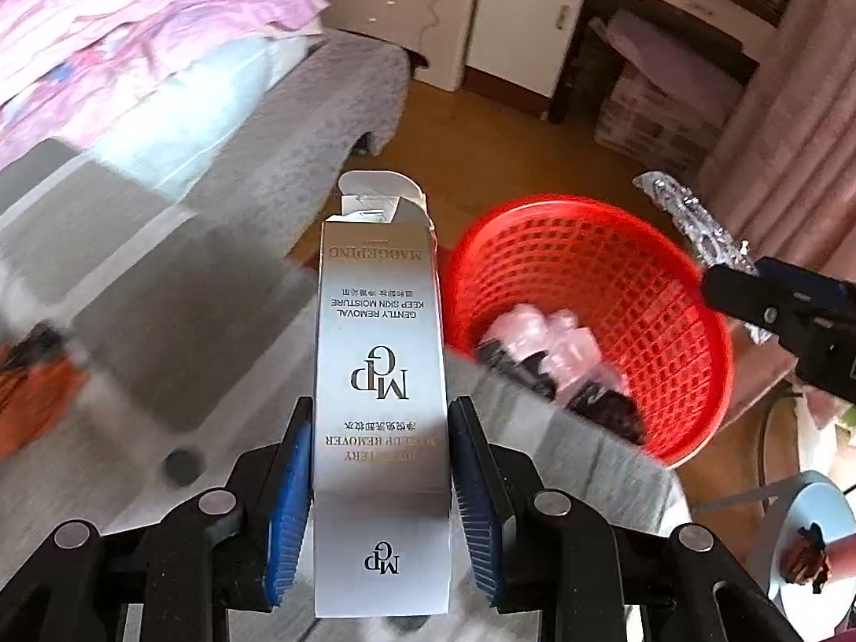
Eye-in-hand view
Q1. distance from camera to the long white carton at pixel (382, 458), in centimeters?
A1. In this image, the depth of the long white carton at pixel (382, 458) is roughly 10.5 centimeters.

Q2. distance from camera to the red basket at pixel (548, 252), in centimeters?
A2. In this image, the depth of the red basket at pixel (548, 252) is roughly 36.8 centimeters.

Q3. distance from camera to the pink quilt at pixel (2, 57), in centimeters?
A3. In this image, the depth of the pink quilt at pixel (2, 57) is roughly 49.1 centimeters.

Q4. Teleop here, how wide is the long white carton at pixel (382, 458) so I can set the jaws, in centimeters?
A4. The real width of the long white carton at pixel (382, 458) is roughly 3.1 centimeters.

